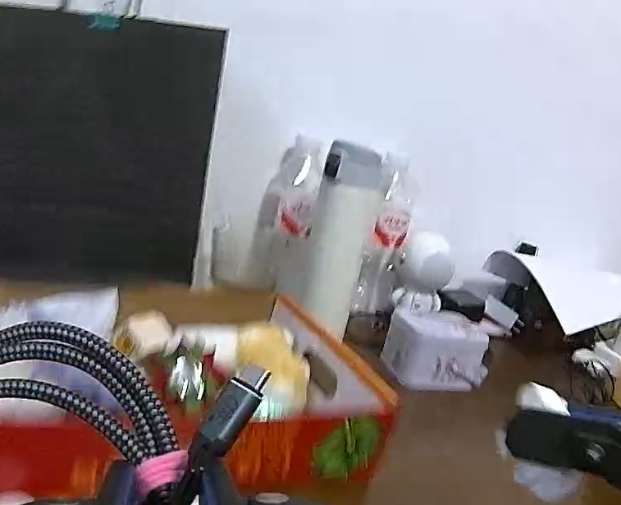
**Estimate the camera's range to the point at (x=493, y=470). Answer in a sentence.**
Relative to the camera, the point at (x=493, y=470) sits at a depth of 0.52 m.

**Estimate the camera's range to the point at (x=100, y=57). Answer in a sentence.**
Relative to the camera, the point at (x=100, y=57) sits at a depth of 0.55 m.

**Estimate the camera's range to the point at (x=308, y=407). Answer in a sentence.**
Relative to the camera, the point at (x=308, y=407) sits at a depth of 0.52 m.

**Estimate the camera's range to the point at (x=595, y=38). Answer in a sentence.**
Relative to the camera, the point at (x=595, y=38) sits at a depth of 0.89 m.

